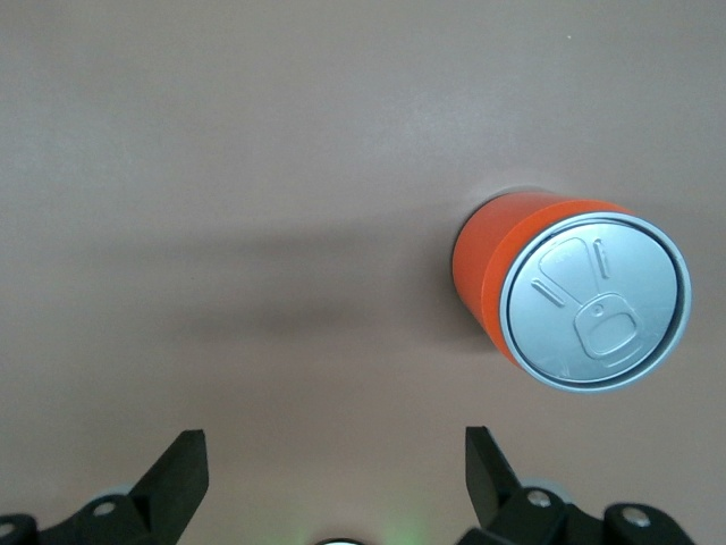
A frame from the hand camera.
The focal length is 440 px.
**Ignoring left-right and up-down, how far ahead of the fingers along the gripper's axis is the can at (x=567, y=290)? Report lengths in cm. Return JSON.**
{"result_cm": 21.5}

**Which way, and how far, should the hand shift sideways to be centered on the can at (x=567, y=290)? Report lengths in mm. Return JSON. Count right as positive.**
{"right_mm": 187}

